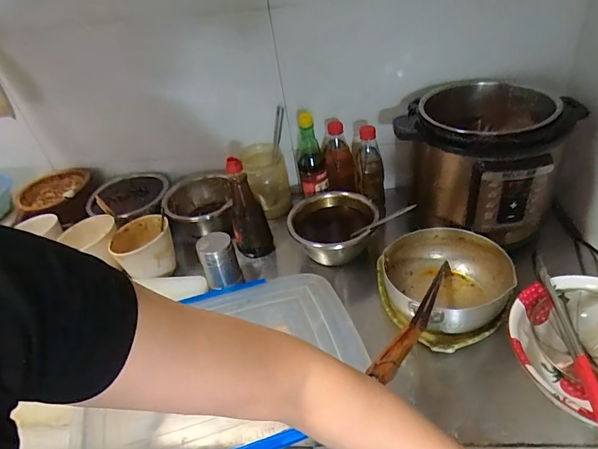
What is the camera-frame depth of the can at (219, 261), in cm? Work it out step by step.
Opposite edges: (210, 233), (228, 287)
Actual size parallel to the image plane ≈ 10.4 cm
Size in the image = sqrt((228 - 210)^2 + (287 - 233)^2) = 57 px
Focal length ≈ 410 px
Depth = focal length * actual size / size in the image = 410 * 10.4 / 57 = 74.8 cm
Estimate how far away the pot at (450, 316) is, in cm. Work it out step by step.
Opposite edges: (377, 282), (517, 282)
Actual size parallel to the image plane ≈ 23.1 cm
Size in the image = 517 - 377 = 140 px
Depth = focal length * actual size / size in the image = 410 * 23.1 / 140 = 67.7 cm
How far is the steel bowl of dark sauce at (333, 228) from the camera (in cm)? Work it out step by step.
Opposite edges: (286, 218), (378, 218)
Actual size parallel to the image plane ≈ 18.2 cm
Size in the image = 378 - 286 = 92 px
Depth = focal length * actual size / size in the image = 410 * 18.2 / 92 = 81.1 cm
